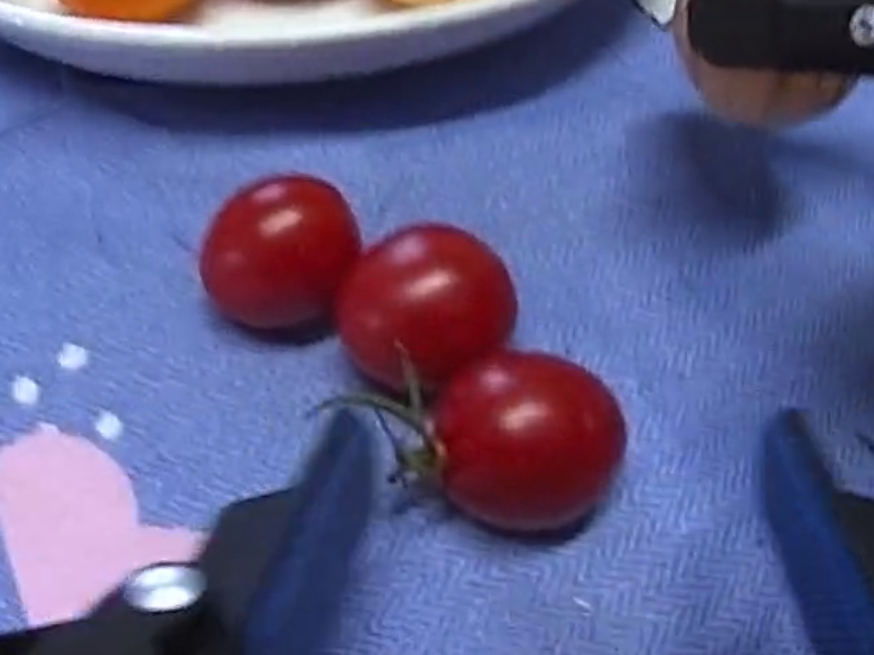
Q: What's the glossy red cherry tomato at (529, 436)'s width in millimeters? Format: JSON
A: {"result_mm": 31}
